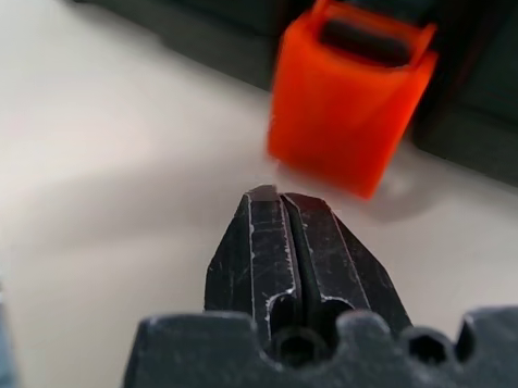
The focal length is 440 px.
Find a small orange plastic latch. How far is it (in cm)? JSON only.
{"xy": [350, 95], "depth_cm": 7.9}
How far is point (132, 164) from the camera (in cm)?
11.9
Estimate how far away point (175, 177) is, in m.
0.116
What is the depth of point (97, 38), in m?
0.137
